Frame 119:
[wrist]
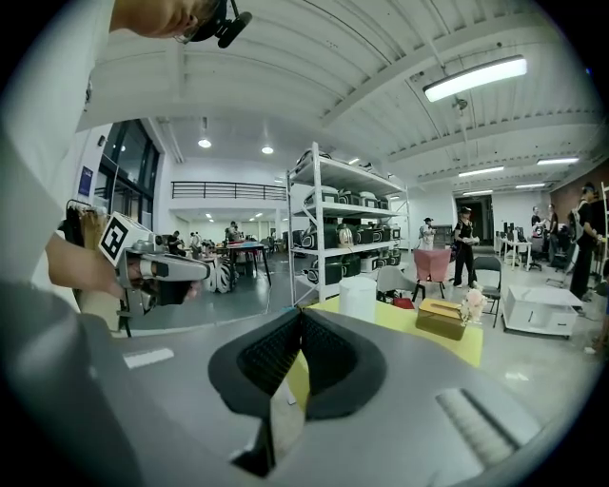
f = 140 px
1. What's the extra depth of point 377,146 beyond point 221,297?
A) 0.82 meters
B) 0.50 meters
B
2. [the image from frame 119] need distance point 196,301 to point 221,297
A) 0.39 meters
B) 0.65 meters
A
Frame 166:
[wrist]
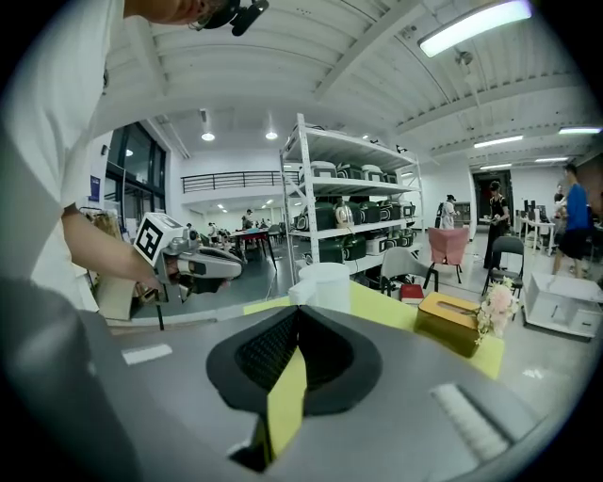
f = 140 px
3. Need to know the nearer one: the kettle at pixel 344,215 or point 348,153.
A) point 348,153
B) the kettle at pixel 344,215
B
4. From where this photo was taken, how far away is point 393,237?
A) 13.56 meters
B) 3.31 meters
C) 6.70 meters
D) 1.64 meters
D
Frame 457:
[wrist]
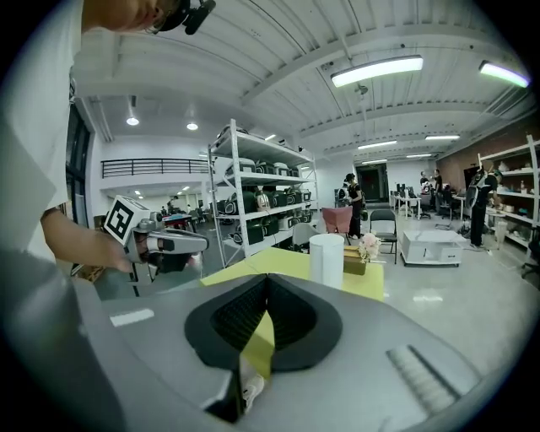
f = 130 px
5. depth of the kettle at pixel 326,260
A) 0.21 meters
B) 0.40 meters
B
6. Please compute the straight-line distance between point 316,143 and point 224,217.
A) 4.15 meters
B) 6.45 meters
A
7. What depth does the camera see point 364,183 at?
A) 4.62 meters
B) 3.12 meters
A
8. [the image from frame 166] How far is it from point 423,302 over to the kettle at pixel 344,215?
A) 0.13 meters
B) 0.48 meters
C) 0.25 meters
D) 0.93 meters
D
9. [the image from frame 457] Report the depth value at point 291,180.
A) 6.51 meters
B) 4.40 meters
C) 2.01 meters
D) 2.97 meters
C
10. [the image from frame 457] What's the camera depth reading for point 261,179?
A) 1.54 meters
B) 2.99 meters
A
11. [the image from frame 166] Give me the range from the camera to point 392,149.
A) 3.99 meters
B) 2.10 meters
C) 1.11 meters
B
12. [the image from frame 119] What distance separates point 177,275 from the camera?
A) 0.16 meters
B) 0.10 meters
A
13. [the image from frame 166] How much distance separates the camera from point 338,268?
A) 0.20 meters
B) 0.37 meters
B
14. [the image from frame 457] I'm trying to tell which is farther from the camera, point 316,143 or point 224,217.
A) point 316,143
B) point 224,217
A
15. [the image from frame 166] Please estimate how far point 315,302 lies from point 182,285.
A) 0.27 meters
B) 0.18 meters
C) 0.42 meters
A
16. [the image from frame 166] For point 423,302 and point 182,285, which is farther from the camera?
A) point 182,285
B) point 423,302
B
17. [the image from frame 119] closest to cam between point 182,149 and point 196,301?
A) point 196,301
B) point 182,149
A
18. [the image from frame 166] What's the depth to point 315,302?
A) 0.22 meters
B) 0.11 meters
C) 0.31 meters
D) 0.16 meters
C
